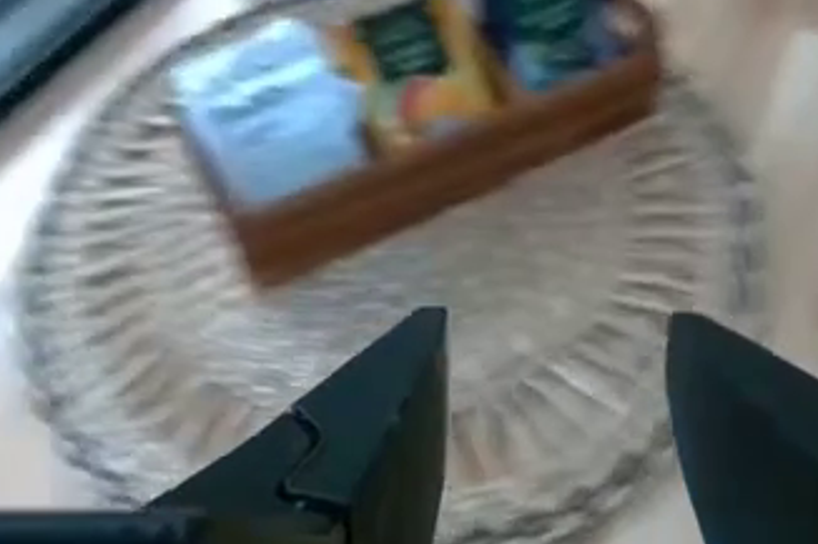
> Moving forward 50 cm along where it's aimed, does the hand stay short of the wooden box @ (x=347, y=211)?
no
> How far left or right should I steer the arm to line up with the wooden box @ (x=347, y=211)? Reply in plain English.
Approximately 8.3 cm left.
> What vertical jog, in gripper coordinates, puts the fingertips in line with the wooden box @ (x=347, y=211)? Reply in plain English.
You'd move 7.7 cm down.
